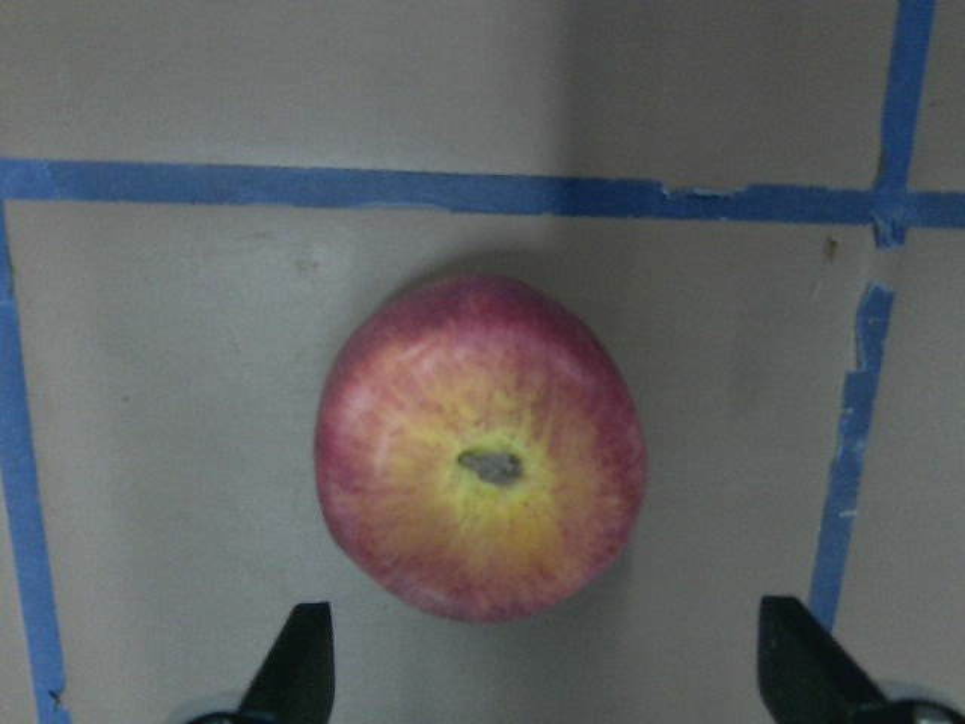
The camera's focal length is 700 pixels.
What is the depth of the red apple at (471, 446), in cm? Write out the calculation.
Actual size ≈ 7.2 cm
Edges: (399, 301), (550, 603)
Size in pixels = √((550 − 399)² + (603 − 301)²) = 338 px
Distance = focal length × actual size ÷ size in pixels = 700 × 7.2 ÷ 338 = 14.9 cm
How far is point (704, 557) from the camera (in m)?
0.21
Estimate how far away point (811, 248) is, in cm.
19.0
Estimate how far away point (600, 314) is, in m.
0.19
